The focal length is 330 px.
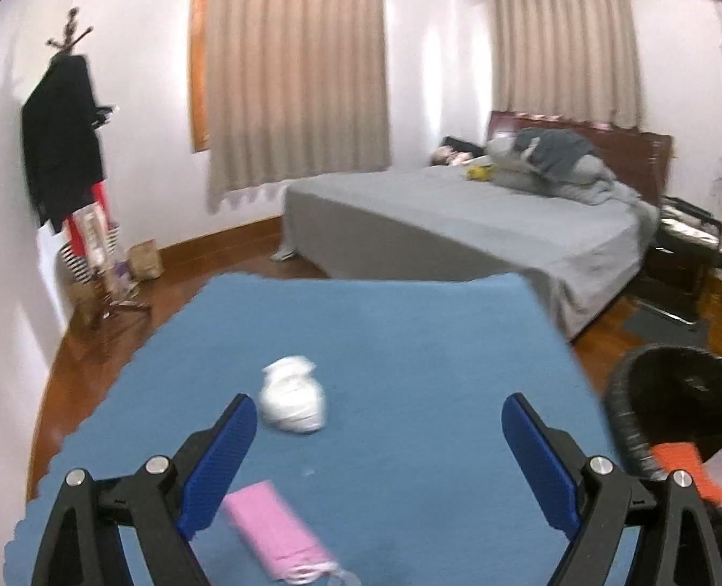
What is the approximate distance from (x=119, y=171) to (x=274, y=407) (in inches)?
92.98

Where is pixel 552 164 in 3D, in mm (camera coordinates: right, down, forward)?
(992, -697, 1428)

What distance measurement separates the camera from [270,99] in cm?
206.5

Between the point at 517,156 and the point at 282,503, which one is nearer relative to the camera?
the point at 282,503

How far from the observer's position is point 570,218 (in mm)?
1121

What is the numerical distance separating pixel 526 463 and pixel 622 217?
1780 mm

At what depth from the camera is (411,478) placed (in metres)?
0.23

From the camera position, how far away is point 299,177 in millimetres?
2450

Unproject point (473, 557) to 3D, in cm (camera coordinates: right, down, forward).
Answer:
(7.5, 18.1, 16.1)

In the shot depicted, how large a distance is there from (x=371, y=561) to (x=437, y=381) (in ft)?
0.66

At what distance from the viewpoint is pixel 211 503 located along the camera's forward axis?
0.215ft

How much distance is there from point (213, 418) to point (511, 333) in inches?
14.61

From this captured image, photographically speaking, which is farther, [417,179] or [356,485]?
[417,179]

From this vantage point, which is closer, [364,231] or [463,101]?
[364,231]

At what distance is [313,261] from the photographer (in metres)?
1.92

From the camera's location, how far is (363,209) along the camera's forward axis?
133.9 cm

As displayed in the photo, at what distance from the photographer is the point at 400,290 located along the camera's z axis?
51.6 centimetres

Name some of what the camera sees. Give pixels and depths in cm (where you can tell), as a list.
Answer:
- pink packet (276, 536): 16.9 cm
- coat rack (70, 138)
- white crumpled wad (295, 402): 27.6 cm
- bed (458, 218): 106.3 cm
